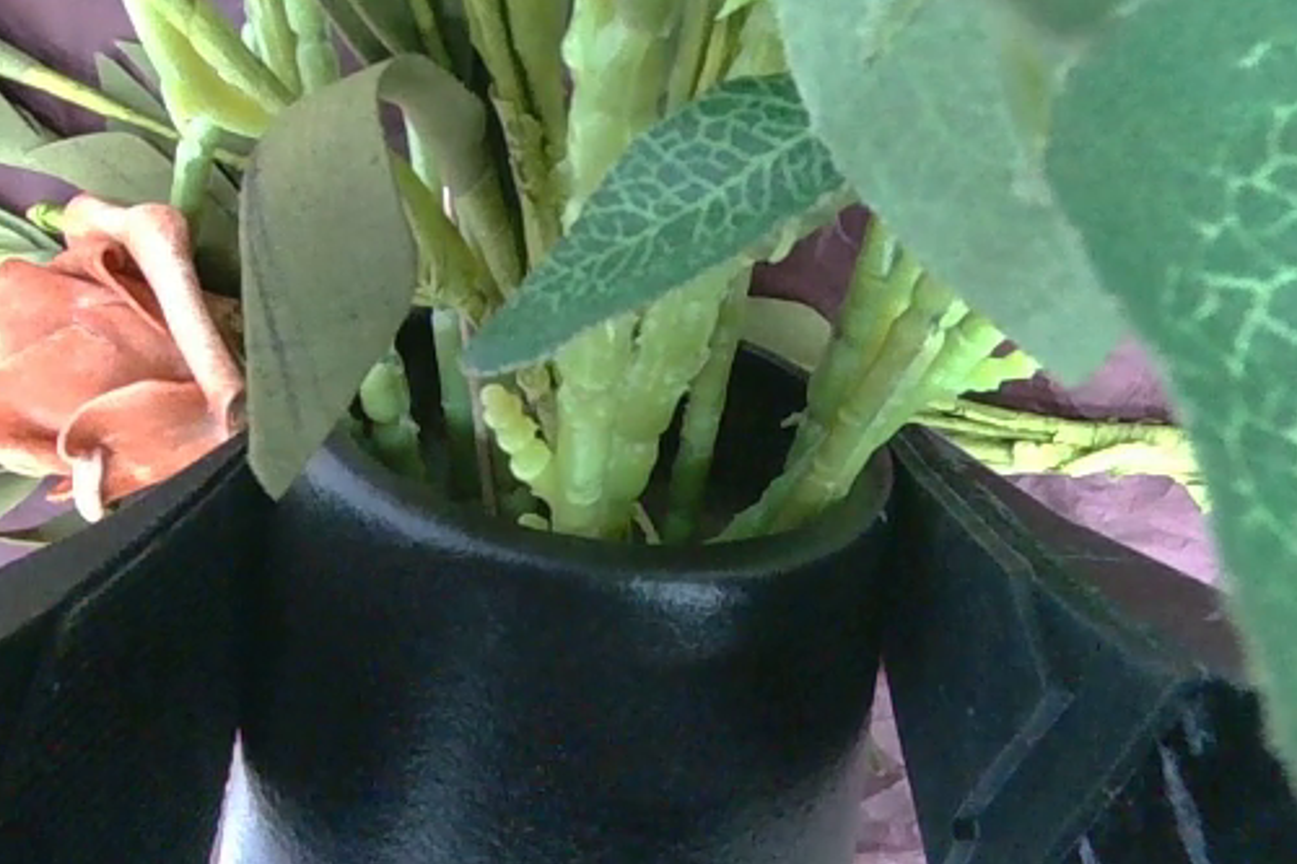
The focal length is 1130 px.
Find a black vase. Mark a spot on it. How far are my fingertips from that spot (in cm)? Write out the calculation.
Where the fingertips would meet: pixel (584, 454), depth ≈ 14.9 cm
Black vase: pixel (553, 722), depth ≈ 9.9 cm
Forward = object depth - fingertip depth = 9.9 - 14.9 = -5.0 cm
Right of the fingertips ≈ -0.3 cm
Down from the fingertips ≈ 1.7 cm
Total distance = √(forward² + right² + down²) = √((-5.0)² + (-0.3)² + 1.7²) = 5.3 cm
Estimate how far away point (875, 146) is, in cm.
7.3
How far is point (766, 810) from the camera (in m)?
0.105
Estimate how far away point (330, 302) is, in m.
0.089
